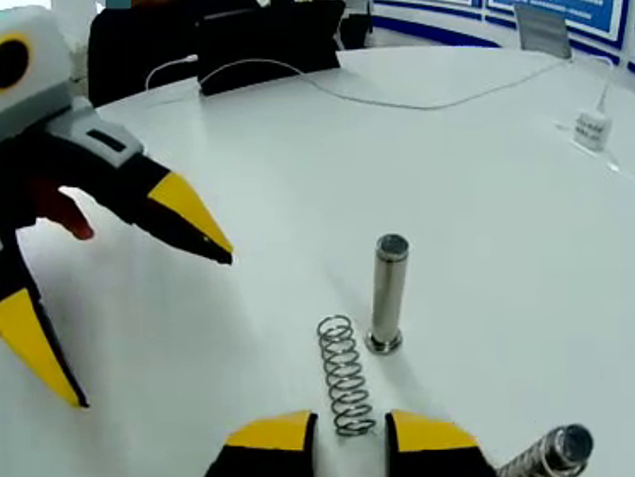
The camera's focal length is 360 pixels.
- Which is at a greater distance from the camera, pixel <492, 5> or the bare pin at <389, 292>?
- Pixel <492, 5>
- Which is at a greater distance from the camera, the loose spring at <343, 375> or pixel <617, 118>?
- Pixel <617, 118>
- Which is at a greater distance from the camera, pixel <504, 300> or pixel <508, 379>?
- Pixel <504, 300>
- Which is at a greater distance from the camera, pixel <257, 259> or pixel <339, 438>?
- Pixel <257, 259>
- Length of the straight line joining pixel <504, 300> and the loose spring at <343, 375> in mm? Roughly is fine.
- 92 mm
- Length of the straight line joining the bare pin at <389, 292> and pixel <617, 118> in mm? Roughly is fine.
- 558 mm
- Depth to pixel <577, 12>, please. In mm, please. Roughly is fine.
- 1418 mm
